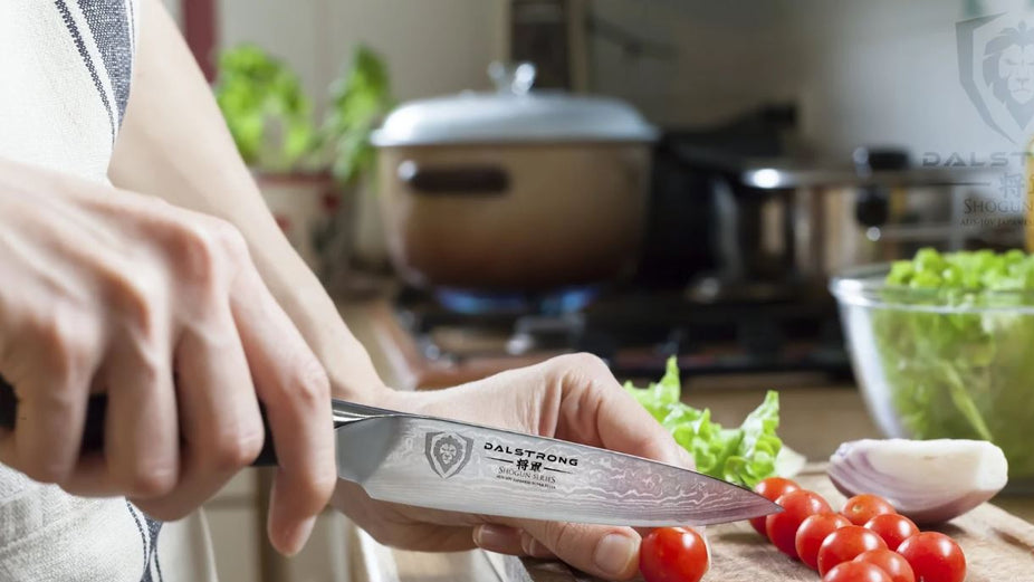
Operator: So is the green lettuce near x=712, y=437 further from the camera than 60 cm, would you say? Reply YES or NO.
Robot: YES
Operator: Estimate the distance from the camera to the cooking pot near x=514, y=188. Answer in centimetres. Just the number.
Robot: 159
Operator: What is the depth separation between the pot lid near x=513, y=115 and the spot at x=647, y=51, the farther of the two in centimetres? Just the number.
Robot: 42
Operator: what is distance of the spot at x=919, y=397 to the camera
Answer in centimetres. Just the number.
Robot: 106
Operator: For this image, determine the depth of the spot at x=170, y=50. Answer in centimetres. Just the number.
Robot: 101
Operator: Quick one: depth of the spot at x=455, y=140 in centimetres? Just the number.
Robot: 157
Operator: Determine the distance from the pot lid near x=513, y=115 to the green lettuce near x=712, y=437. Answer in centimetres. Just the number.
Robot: 62
